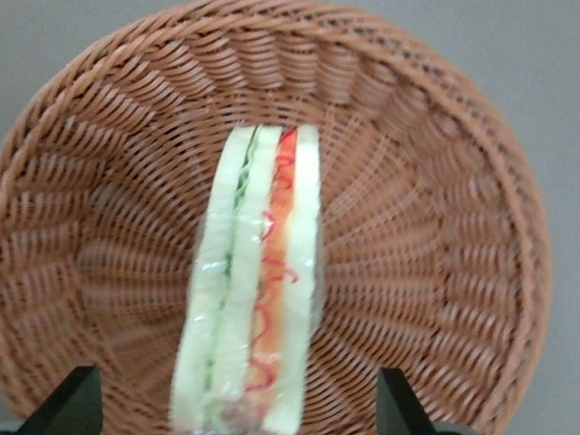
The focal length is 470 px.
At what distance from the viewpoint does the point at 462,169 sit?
0.796 feet

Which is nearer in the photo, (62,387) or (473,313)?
(62,387)

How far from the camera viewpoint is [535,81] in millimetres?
275

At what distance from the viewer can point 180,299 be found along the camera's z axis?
275 mm

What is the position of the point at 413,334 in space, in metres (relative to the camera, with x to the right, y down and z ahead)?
(0.074, 0.070, 0.282)

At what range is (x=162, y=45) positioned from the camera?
216mm

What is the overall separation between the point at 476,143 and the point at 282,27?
10.6 cm

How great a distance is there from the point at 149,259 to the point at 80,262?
42 mm

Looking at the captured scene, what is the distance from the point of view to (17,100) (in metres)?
0.27

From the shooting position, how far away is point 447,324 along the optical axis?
279 mm

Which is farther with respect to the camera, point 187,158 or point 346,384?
point 346,384

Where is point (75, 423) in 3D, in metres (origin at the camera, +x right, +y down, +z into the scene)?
(-0.060, 0.057, 0.127)

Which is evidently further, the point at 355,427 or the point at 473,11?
the point at 355,427

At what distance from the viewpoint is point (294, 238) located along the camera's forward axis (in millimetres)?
204

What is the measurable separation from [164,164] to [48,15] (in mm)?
107

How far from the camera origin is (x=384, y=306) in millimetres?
276

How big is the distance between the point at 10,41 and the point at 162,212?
130 mm

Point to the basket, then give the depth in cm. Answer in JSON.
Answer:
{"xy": [430, 196], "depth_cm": 27.2}
